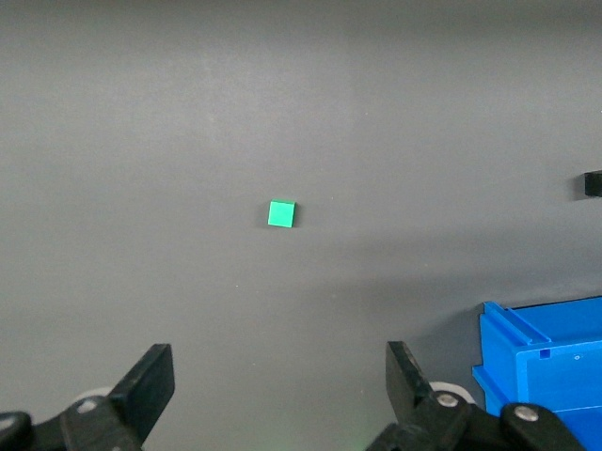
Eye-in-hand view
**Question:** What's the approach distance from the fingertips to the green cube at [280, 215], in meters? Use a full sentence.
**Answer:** The green cube at [280, 215] lies ahead of the gripper tips, along the gripper axis, by 0.386 m.

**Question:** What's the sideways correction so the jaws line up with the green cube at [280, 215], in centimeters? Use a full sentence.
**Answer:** Lining my fingers up with the green cube at [280, 215] takes a sideways move of 2.5 cm left.

